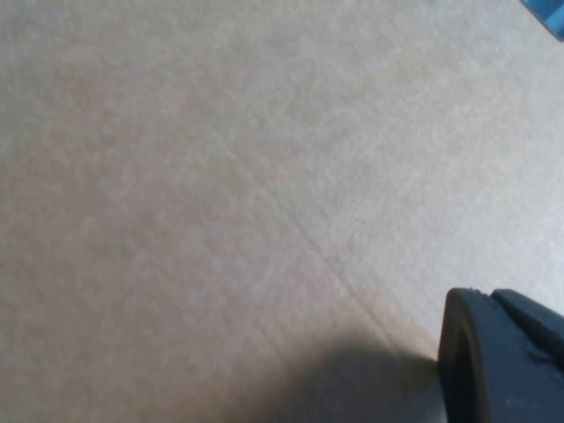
I'd like the distance from the camera to the spot at (271, 196). Answer in millimeters. A rough figure will do. Say it as you would aloud.
One hundred seventeen millimetres
I'd like the distance from the camera to the spot at (424, 226). Answer in millimeters. A rough figure will do. Say it as you would aloud.
One hundred thirty-three millimetres
I'd like the distance from the camera to the spot at (211, 163). Answer in millimeters. A rough figure will do. Say it as you would aloud.
One hundred fourteen millimetres
I'd like the distance from the camera to the spot at (351, 260). Answer in millimeters. A rough figure will do. Say it as you would aloud.
One hundred eighteen millimetres
I'd like the distance from the camera to the spot at (138, 248). Answer in millimeters. A rough figure will do. Say it as you would aloud.
Ninety-nine millimetres
I'd like the distance from the camera to the spot at (531, 92). Answer in millimeters. A rough figure will do. Say it as you would aloud.
One hundred eighty-two millimetres
